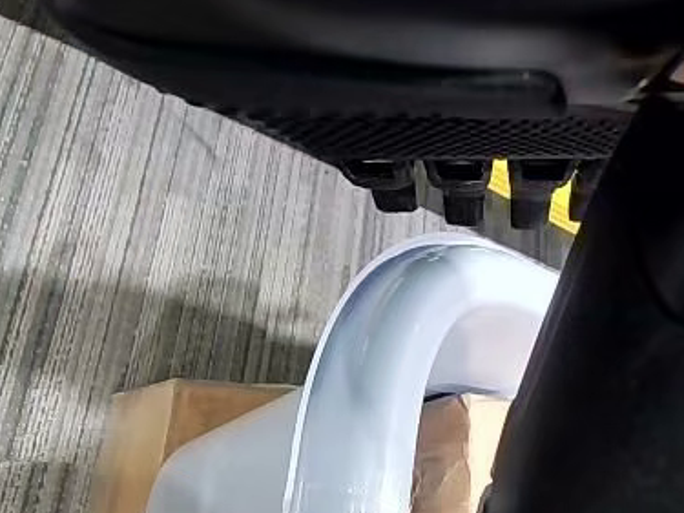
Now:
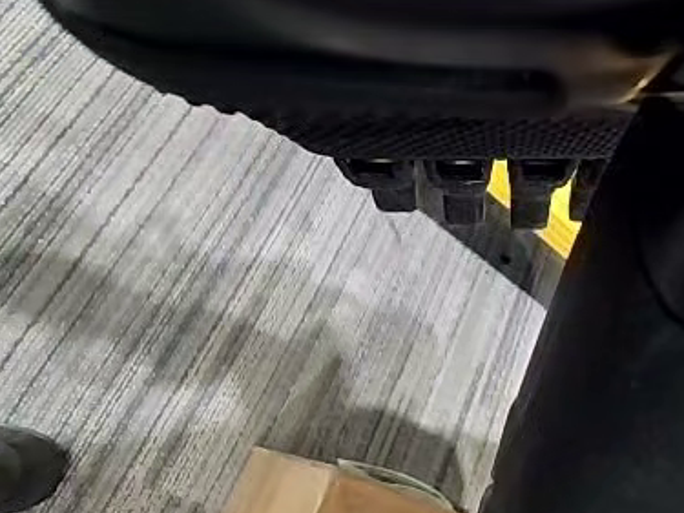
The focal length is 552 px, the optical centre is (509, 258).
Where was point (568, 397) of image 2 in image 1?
on the gripper
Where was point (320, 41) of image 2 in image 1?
on the gripper
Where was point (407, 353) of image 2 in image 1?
[261, 269]
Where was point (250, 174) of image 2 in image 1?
[10, 116]
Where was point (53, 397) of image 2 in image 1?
out of view
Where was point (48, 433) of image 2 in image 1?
out of view
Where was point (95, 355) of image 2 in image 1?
out of view
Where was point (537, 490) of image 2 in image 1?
on the gripper
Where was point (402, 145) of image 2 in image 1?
on the gripper
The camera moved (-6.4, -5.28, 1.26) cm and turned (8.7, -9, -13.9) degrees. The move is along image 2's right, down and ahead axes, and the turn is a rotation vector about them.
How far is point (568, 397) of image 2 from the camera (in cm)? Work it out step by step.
In image 1: it moves with the camera, so can't triangulate
Depth ≈ 6.7 cm
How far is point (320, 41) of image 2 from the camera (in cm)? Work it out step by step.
In image 1: it moves with the camera, so can't triangulate
Depth ≈ 5.3 cm
